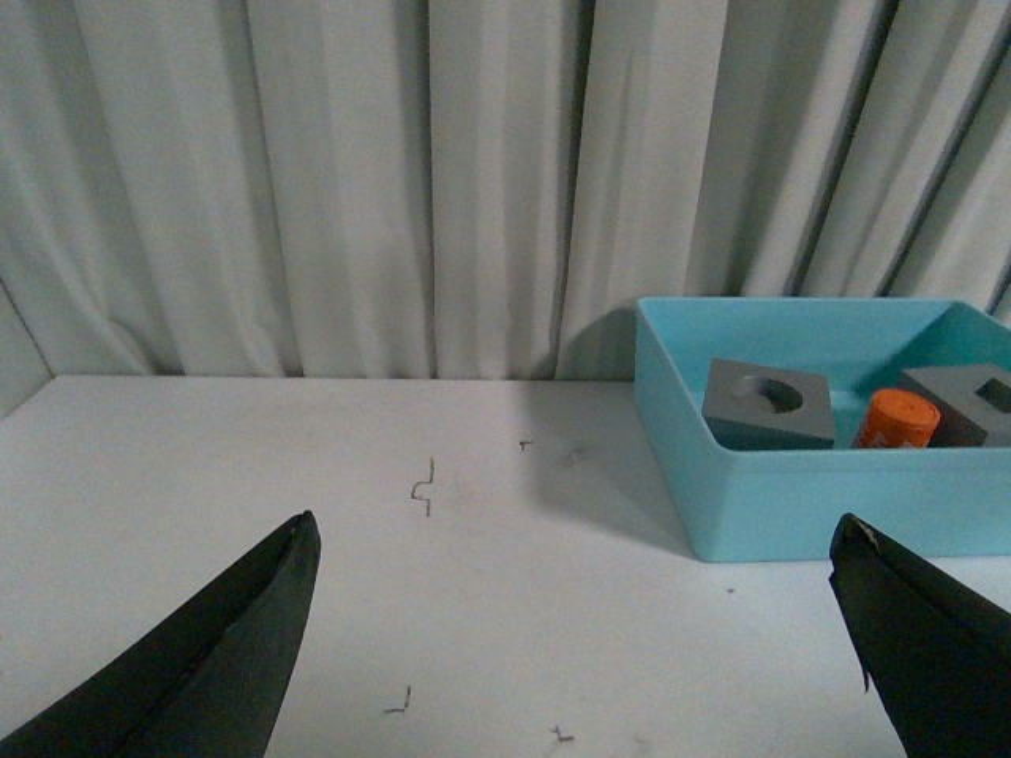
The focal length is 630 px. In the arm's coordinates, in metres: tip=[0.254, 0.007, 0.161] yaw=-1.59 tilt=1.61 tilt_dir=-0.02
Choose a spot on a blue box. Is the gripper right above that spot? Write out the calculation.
Blue box: pixel (822, 491)
Going straight down, the gripper lands: below the image
Gap right in the image ≈ 0.197 m
Gap up in the image ≈ 0.238 m
Image right, in the arm's axes = (cos(yaw), sin(yaw)) = (cos(-1.59), sin(-1.59)) = (-0.019, -1.000)
Image up, in the arm's axes = (-sin(yaw), cos(yaw)) = (1.000, -0.019)
Move = gap right × image right + gap up × image up = 0.197 × (-0.019, -1.000) + 0.238 × (1.000, -0.019) = (0.234, -0.202) m
Goal = tip + move = (0.254, 0.007) + (0.234, -0.202) = (0.488, -0.195) m
Length of the move = √(0.234² + (-0.202)²) = 0.309 m
Lined up (within 0.02 m)? 0.309 ≥ 0.02, so no
